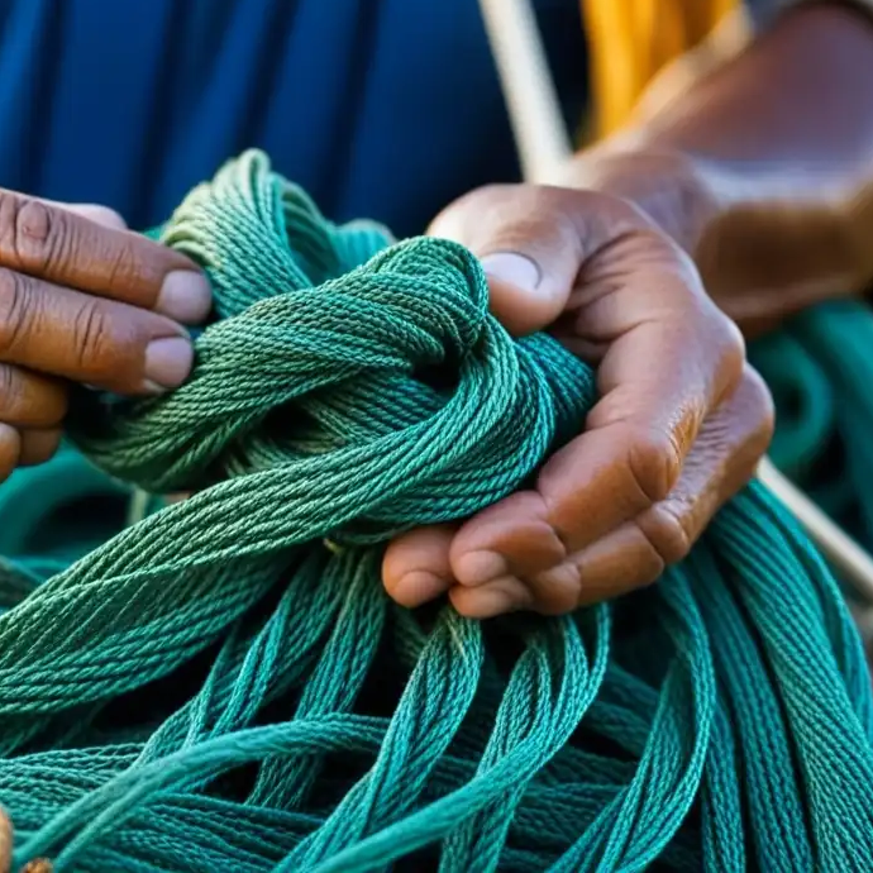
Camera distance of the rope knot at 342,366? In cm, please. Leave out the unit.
42
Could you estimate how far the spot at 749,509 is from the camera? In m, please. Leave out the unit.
0.48
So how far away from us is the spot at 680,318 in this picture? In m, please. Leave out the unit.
0.46
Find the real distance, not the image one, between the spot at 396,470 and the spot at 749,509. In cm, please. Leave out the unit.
11
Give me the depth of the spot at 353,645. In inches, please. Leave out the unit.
17
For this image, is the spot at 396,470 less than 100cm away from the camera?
yes
